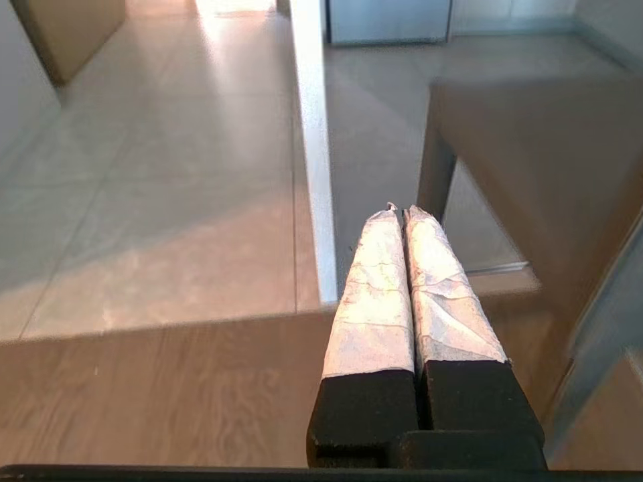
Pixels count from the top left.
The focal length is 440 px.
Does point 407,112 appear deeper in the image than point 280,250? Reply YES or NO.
YES
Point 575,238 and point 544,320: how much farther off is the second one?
around 63.0cm
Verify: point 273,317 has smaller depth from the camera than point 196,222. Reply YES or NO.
YES
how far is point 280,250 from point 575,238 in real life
around 90.1cm
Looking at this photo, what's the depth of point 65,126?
around 175.0cm
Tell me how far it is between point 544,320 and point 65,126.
around 179.3cm
